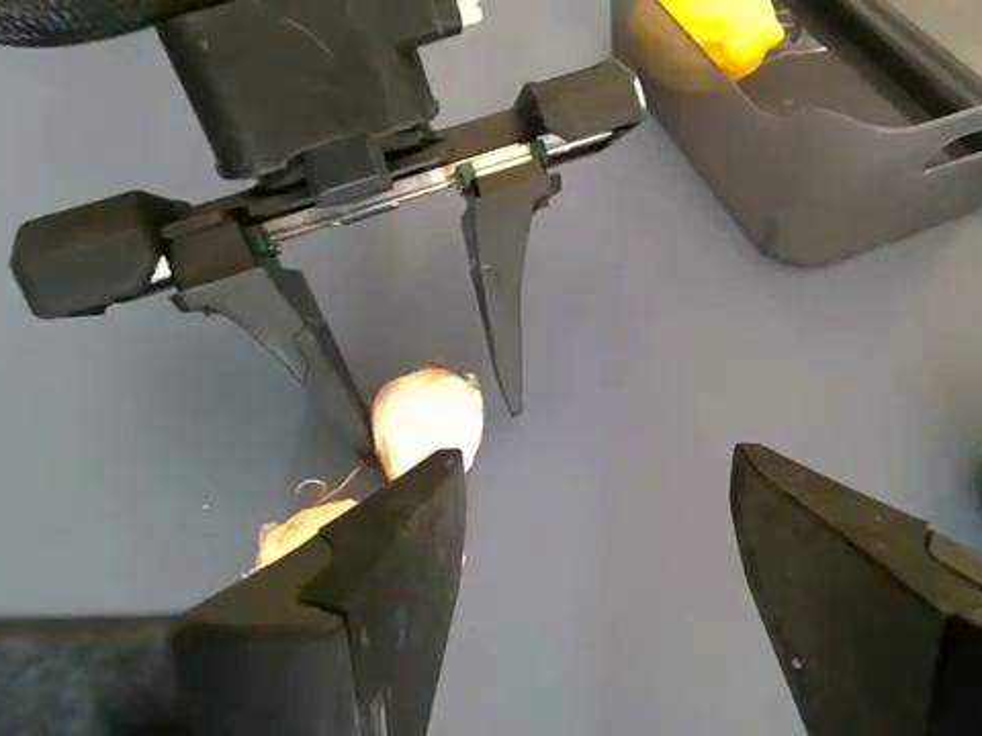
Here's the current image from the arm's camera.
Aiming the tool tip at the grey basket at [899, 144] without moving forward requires 4.5 inches right and 1.9 inches up.
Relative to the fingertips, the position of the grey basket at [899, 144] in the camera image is higher.
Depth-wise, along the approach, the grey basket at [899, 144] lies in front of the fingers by 5.4 inches.
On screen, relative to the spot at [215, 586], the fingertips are higher.
